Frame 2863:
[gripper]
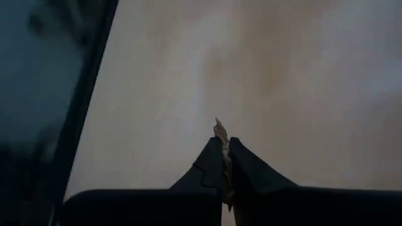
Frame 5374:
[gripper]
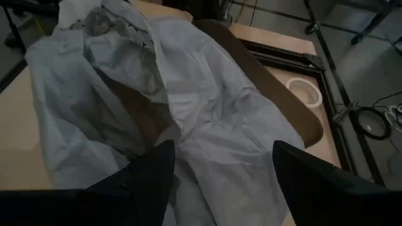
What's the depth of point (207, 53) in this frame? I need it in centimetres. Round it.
Around 19 cm
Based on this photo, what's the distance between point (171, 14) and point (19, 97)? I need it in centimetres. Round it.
Around 47 cm
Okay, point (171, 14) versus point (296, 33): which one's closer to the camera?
Point (171, 14)
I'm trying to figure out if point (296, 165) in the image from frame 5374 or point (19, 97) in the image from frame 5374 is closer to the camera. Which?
Point (296, 165) in the image from frame 5374
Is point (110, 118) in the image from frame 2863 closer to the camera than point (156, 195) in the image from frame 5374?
No
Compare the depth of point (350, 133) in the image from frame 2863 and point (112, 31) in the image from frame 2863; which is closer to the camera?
Point (350, 133) in the image from frame 2863
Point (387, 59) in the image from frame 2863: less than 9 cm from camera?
No
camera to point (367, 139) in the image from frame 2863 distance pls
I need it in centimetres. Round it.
Around 18 cm
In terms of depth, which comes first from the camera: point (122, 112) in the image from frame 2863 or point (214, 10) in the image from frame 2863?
Point (122, 112) in the image from frame 2863
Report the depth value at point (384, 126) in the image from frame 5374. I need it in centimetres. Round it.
Around 161 cm
